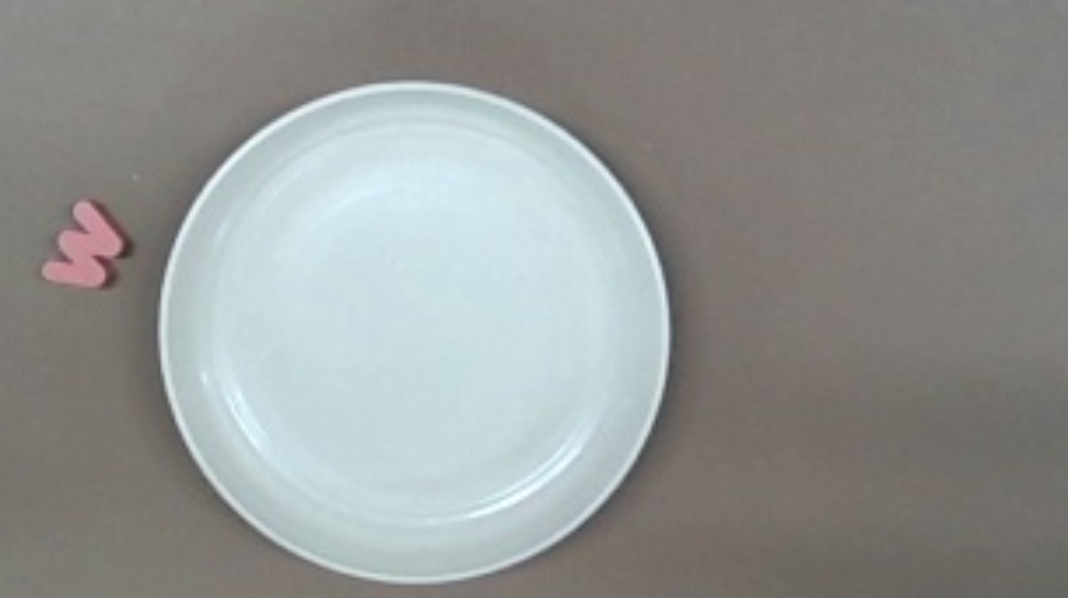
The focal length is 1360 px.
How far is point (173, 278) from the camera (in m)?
0.534
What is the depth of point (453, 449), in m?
0.553
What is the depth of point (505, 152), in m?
0.534
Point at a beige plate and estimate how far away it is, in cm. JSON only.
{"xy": [418, 330], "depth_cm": 54.8}
